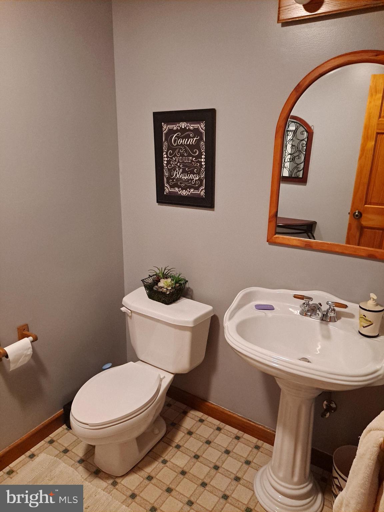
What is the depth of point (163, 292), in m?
1.994
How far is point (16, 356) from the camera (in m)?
1.692
